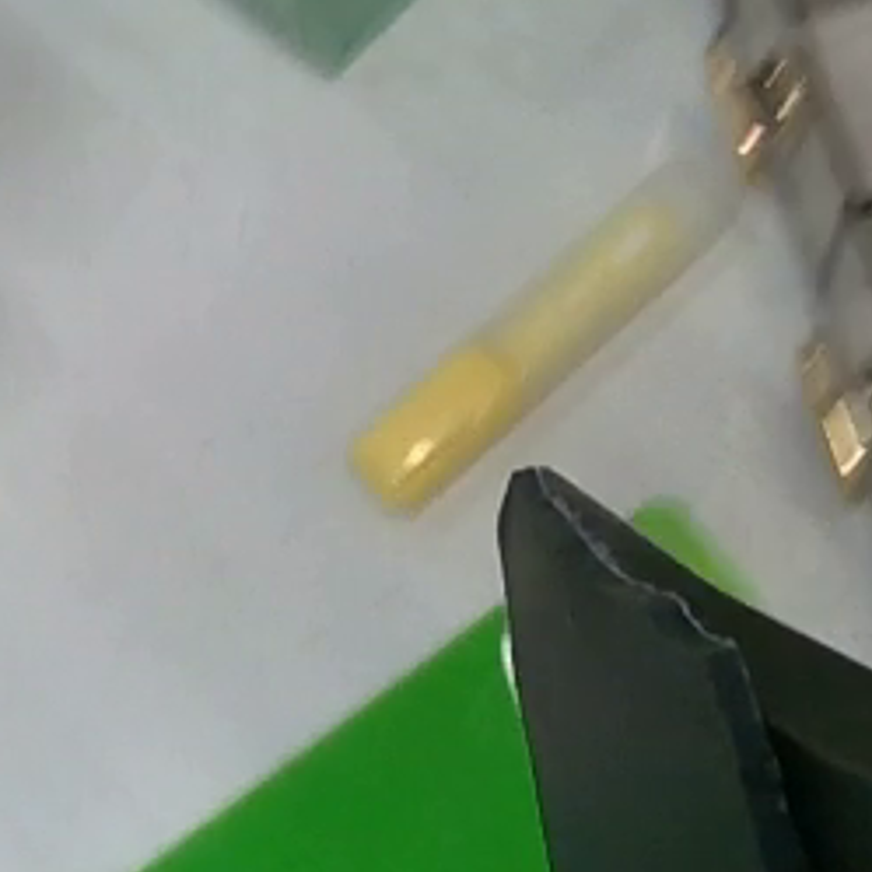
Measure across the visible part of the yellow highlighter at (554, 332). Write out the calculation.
Actual size: about 2.3 cm
Endpoints: (518, 291), (579, 359)
Size in pixels = sqrt((579 - 518)^2 + (359 - 291)^2) = 91 px
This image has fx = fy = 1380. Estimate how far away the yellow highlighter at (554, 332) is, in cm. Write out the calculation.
Depth = focal length * actual size / size in pixels = 1380 * 2.3 / 91 = 34.9 cm
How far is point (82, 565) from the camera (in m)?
0.376
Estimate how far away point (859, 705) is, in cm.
8.4
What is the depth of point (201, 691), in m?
0.357
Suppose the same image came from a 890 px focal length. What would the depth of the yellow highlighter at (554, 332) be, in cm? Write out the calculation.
Depth = focal length * actual size / size in pixels = 890 * 2.3 / 91 = 22.5 cm
